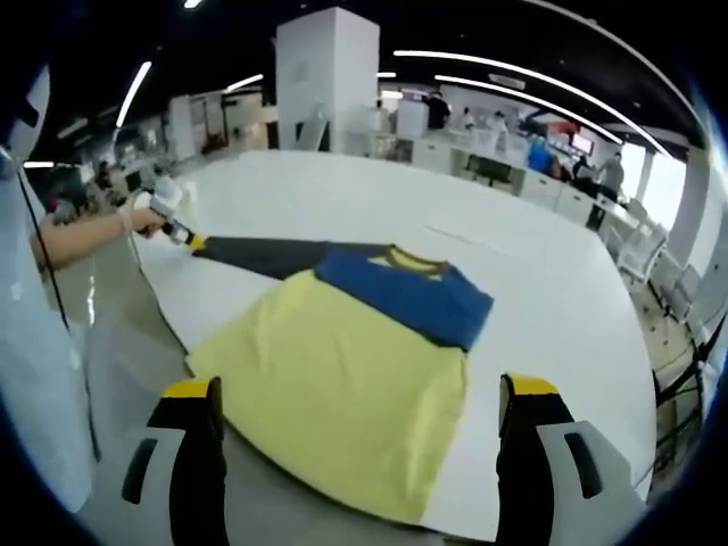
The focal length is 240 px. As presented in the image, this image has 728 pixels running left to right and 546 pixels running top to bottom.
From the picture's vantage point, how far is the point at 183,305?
1.203 ft

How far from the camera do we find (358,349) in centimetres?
32.2

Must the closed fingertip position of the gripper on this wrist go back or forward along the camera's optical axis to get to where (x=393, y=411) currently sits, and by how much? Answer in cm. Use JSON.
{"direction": "forward", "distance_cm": 12.3}

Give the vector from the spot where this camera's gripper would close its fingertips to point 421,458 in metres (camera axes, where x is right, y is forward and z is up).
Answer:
(0.055, 0.071, -0.144)

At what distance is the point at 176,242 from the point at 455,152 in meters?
2.540

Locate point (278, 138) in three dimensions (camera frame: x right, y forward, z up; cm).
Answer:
(-117.6, 294.8, 196.4)

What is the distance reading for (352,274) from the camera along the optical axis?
0.440 m

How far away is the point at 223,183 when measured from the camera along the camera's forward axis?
37.37 inches

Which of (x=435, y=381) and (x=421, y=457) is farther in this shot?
(x=435, y=381)

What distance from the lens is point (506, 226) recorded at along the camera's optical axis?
2.115 feet

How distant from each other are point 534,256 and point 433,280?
1.139 feet

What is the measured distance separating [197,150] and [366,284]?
6.389 metres

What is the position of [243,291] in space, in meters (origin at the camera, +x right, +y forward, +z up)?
(-0.210, 0.404, -0.032)

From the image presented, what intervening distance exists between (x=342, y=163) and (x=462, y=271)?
0.914 metres

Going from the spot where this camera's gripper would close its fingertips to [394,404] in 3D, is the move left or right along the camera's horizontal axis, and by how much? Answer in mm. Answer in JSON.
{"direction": "right", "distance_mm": 30}

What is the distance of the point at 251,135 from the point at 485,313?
6.115 meters

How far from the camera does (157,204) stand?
1.178 ft

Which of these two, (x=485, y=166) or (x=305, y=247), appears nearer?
(x=305, y=247)

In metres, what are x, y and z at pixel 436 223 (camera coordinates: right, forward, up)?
(0.208, 0.625, 0.138)

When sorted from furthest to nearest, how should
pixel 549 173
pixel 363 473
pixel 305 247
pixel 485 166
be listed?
pixel 485 166 → pixel 549 173 → pixel 305 247 → pixel 363 473

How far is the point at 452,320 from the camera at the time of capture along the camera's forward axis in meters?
0.354

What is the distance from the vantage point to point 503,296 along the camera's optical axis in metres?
0.407

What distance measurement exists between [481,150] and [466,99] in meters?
4.156

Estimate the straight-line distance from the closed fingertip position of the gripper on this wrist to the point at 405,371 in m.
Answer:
0.188

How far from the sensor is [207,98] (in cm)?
379.5

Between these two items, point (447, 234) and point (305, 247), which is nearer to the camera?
point (305, 247)

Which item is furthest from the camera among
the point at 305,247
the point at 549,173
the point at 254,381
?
the point at 549,173
